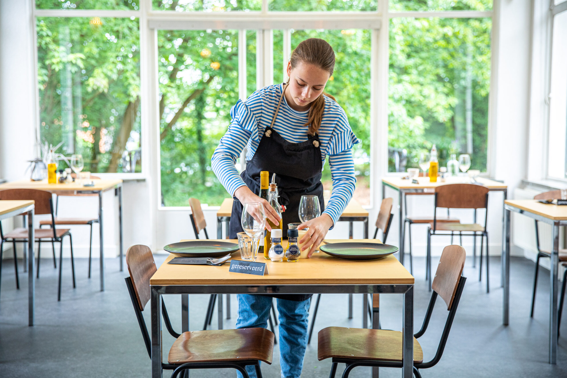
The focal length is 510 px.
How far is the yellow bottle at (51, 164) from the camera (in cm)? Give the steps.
Edges: (49, 149), (54, 183)
Real size ~ 27.4 cm
Apparent size = sqrt((54 - 49)**2 + (183 - 149)**2) = 34 px
Depth = focal length * real size / apparent size = 510 * 27.4 / 34 = 411.0 cm
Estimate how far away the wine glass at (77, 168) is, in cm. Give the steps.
Edges: (77, 154), (77, 179)
Real size ~ 20.6 cm
Apparent size = 179 - 154 = 25 px
Depth = focal length * real size / apparent size = 510 * 20.6 / 25 = 420.2 cm
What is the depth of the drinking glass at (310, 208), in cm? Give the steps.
Edges: (304, 195), (304, 222)
Real size ~ 9.3 cm
Apparent size = 222 - 195 = 27 px
Depth = focal length * real size / apparent size = 510 * 9.3 / 27 = 175.7 cm
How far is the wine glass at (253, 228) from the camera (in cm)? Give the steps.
Edges: (253, 202), (253, 261)
Real size ~ 18.4 cm
Apparent size = 261 - 202 = 59 px
Depth = focal length * real size / apparent size = 510 * 18.4 / 59 = 159.1 cm
